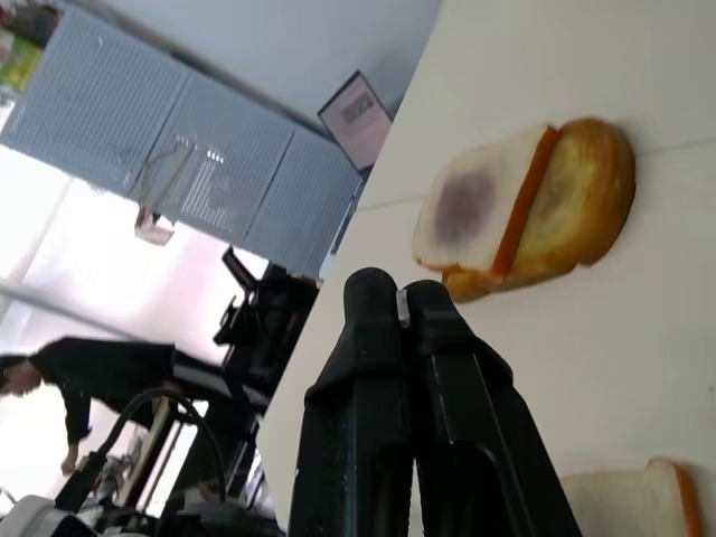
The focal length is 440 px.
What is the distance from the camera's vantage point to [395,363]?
0.065 meters

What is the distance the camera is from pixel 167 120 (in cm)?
140.2

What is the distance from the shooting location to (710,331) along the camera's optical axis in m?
0.171

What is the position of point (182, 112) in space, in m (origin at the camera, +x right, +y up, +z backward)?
(-0.544, 0.505, -1.409)

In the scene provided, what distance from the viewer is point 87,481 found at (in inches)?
9.93

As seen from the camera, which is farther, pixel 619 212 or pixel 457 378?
pixel 619 212

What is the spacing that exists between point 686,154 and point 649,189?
0.071ft

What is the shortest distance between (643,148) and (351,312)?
0.771 feet

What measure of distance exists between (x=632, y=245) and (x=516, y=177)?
0.270ft

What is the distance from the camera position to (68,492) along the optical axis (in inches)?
9.65

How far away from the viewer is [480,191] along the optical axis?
0.307 meters

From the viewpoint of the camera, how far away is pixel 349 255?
0.609 meters

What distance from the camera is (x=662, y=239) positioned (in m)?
0.206

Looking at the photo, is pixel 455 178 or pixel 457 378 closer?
pixel 457 378

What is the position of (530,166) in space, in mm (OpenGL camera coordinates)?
(110, 63, -268)

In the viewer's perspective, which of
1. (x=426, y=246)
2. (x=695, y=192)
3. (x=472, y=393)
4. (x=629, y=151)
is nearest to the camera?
(x=472, y=393)

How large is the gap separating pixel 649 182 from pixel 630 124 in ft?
0.158

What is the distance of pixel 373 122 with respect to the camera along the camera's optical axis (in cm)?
101.1

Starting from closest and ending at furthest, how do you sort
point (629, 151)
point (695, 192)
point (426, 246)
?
point (695, 192)
point (629, 151)
point (426, 246)

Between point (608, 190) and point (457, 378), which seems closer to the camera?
point (457, 378)

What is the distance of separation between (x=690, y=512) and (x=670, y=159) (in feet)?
0.535

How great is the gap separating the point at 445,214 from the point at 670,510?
8.99 inches

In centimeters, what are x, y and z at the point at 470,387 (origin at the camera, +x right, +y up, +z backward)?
(1.7, -1.7, -6.3)
